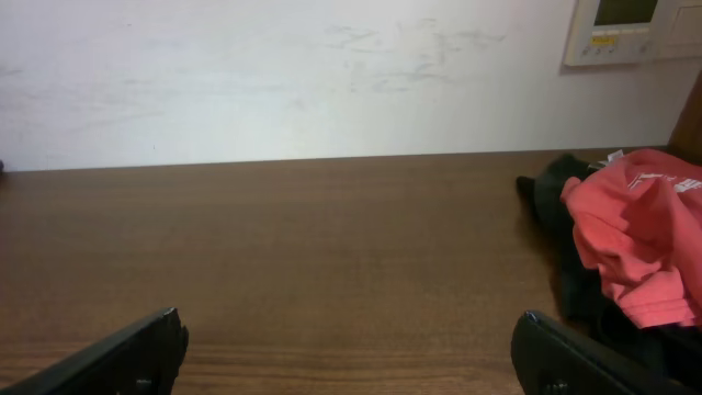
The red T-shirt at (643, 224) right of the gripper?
yes
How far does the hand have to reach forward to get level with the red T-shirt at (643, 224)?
around 0.220 m
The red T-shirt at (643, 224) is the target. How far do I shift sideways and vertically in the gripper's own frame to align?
0.275 m right, then 0.090 m down
